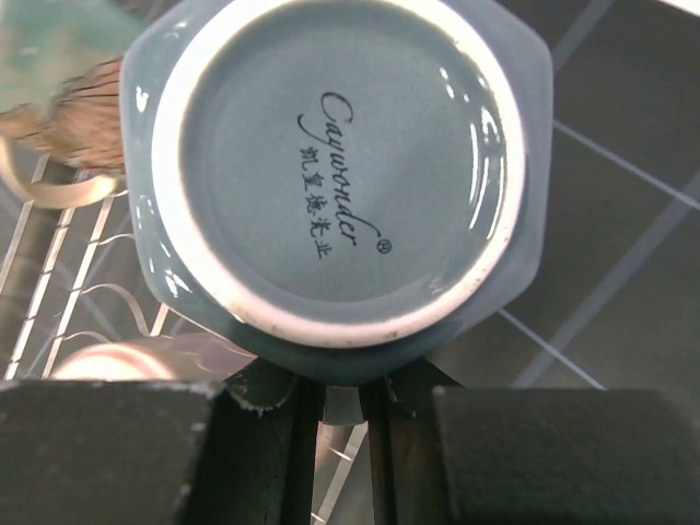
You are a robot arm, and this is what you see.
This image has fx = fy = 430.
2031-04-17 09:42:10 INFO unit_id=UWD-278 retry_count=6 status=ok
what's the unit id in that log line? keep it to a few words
UWD-278
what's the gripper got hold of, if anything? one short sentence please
it's holding a blue-grey glazed ceramic piece with its underside facing the camera.
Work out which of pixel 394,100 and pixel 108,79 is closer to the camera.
Pixel 394,100
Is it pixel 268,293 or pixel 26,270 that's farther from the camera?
Pixel 26,270
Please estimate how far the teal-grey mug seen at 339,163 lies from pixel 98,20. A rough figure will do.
17 cm
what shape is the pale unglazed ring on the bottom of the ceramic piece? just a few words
a round ring
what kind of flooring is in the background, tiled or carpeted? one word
tiled
